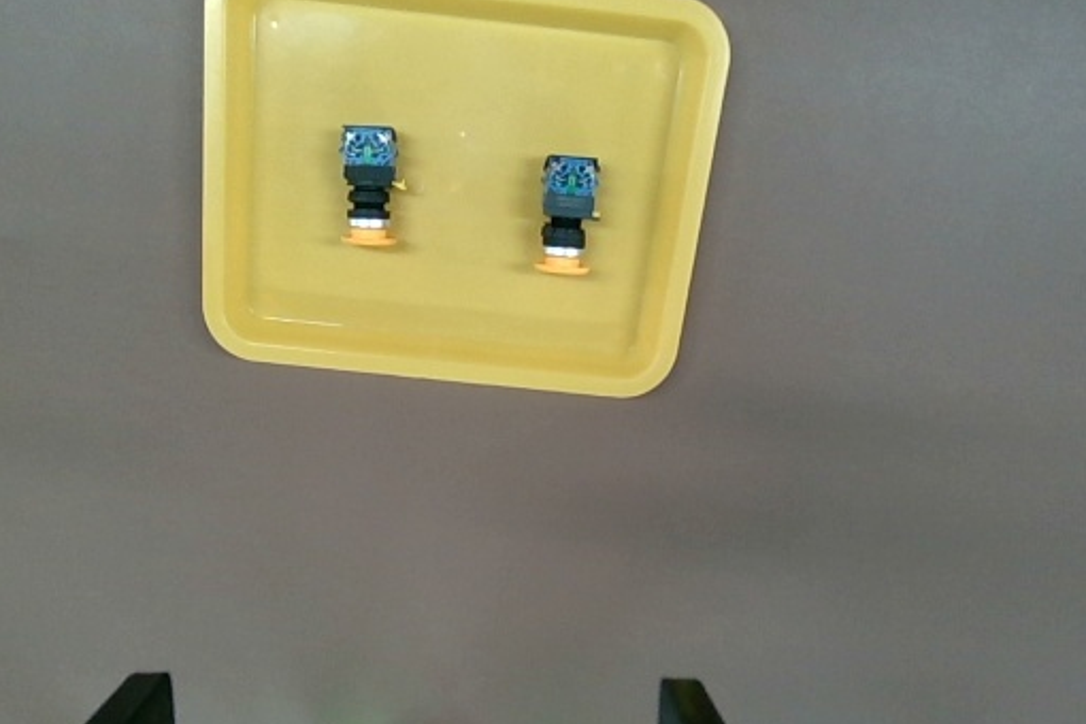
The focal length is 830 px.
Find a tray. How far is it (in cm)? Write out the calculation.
Position in the image: (454, 320)
Opposite edges: (203, 148), (703, 203)
Size in pixels = √((703 − 203)² + (203 − 148)²) = 503 px
Actual size ≈ 33.2 cm
Distance = focal length × actual size ÷ size in pixels = 830 × 33.2 ÷ 503 = 54.8 cm
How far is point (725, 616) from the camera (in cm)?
67.6
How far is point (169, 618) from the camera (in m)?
0.68
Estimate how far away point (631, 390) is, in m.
0.59
